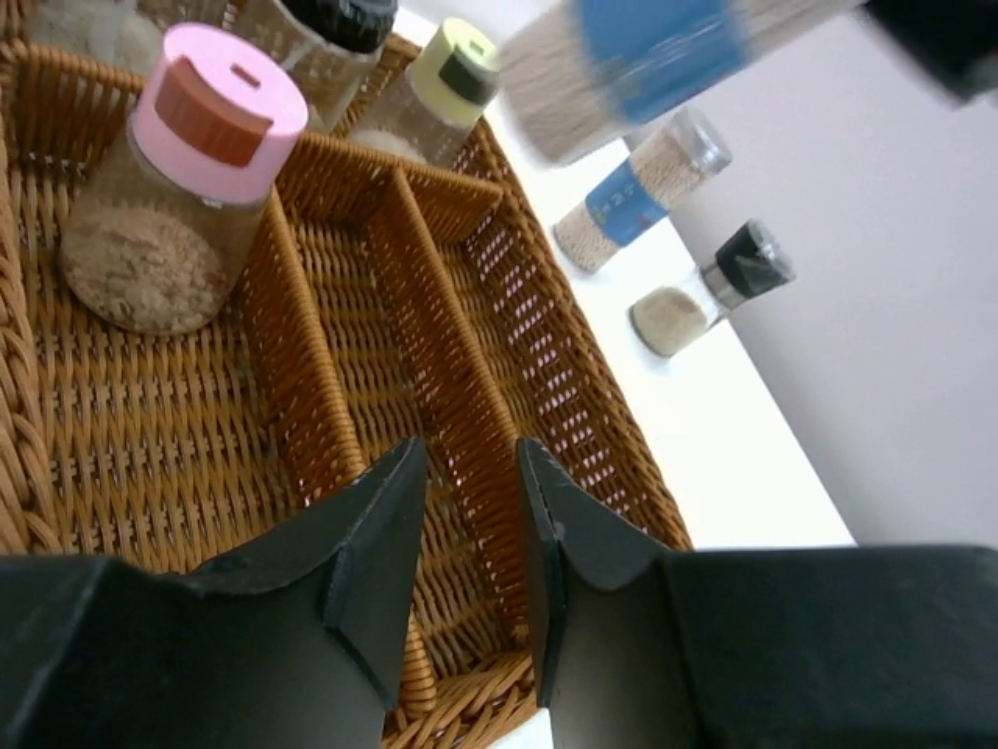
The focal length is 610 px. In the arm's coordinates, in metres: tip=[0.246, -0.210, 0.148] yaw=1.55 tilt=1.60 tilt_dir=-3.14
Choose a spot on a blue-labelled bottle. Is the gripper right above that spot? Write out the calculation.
Blue-labelled bottle: pixel (655, 39)
Where the gripper would land: (258, 606)
Offset right in the image ≈ 0.020 m
Offset up in the image ≈ 0.139 m
Image right, in the arm's axes = (cos(yaw), sin(yaw)) = (cos(1.55), sin(1.55)) = (0.021, 1.000)
Image up, in the arm's axes = (-sin(yaw), cos(yaw)) = (-1.000, 0.021)
Move = offset right · image right + offset up · image up = 0.020 · (0.021, 1.000) + 0.139 · (-1.000, 0.021) = (-0.139, 0.023) m
Goal = tip + move = (0.246, -0.210) + (-0.139, 0.023) = (0.107, -0.187) m
Length of the move = √((-0.139)² + 0.023²) = 0.141 m
Lined up (within 0.02 m)? 0.141 ≥ 0.02, so no
